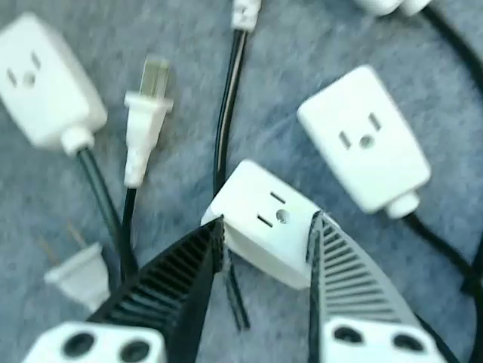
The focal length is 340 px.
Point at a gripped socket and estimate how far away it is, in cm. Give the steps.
Location: (260, 231)
Endpoints: (248, 261), (297, 191)
Apparent size = √((297 − 248)² + (261 − 191)²) = 85 px
Actual size ≈ 3.6 cm
Distance from the camera = focal length × actual size ÷ apparent size = 340 × 3.6 ÷ 85 = 14.4 cm
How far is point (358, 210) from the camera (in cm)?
14.3
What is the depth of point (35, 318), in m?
0.169
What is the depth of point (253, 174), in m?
0.136
